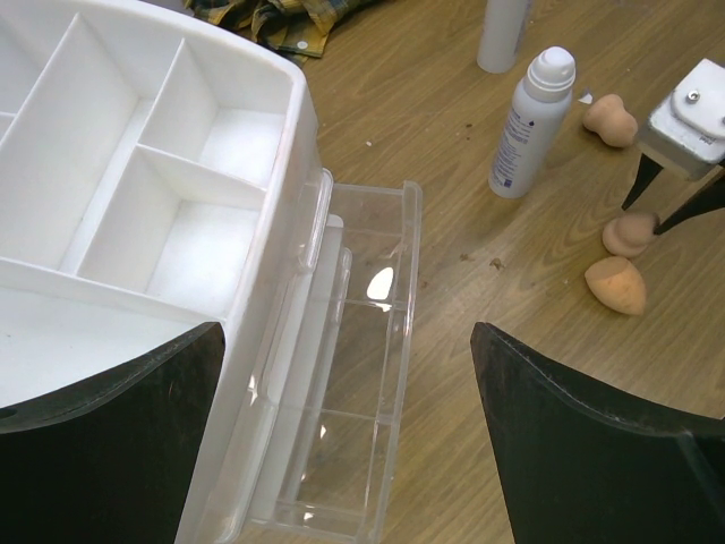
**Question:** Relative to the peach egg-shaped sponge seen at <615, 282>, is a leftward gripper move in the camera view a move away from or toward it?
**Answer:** Away from.

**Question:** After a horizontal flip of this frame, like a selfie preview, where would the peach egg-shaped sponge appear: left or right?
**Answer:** Left.

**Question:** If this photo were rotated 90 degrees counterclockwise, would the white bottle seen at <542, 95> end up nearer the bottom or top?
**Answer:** Top.

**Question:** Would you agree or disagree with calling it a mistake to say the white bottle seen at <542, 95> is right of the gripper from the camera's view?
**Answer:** Disagree.

